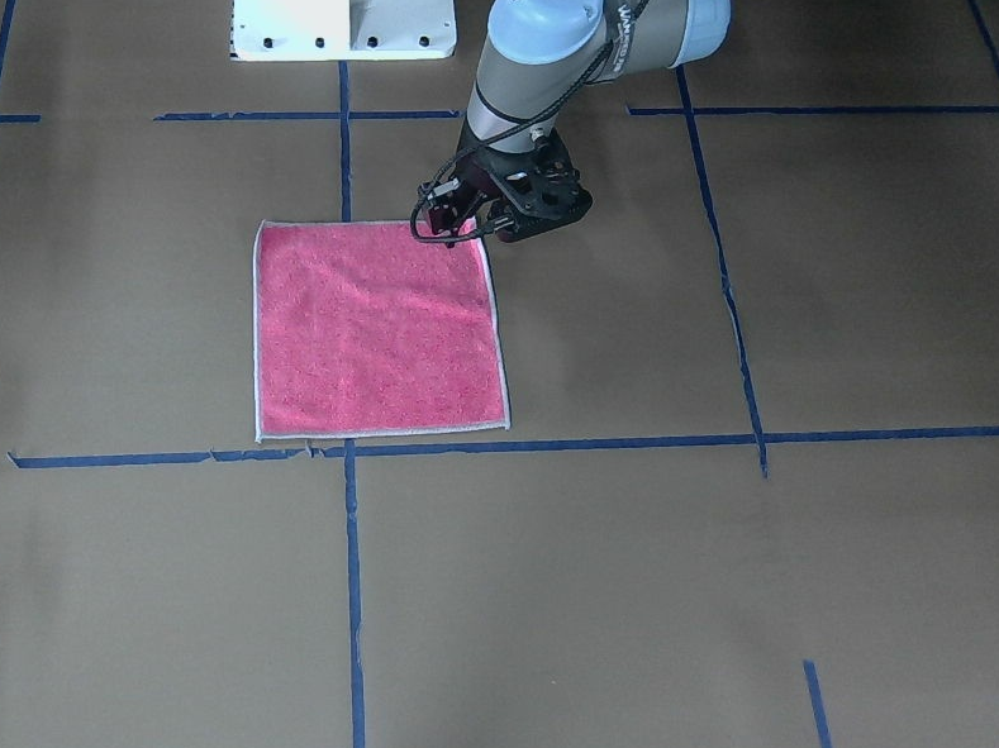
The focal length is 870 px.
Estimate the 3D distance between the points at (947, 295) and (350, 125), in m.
0.673
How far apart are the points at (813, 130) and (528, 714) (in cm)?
72.7
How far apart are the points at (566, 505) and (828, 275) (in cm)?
39.5
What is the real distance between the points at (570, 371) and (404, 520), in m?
0.226
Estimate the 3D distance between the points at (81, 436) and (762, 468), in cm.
65.3
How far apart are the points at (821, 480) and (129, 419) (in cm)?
67.0
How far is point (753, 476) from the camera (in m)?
0.844
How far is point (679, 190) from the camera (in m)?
0.971
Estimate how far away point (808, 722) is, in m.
0.751
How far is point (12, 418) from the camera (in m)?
0.837
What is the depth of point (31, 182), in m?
0.940
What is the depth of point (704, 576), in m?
0.804
